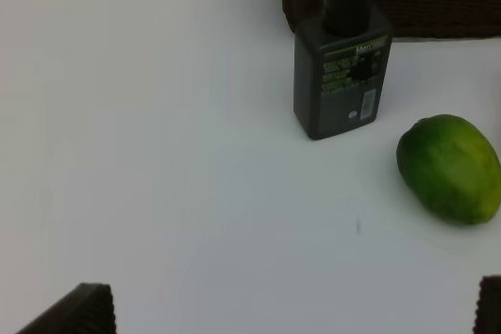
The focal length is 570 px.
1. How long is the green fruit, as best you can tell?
close to 7.2cm
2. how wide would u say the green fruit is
Around 5.1cm across.
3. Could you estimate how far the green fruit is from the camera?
Close to 32.8cm.
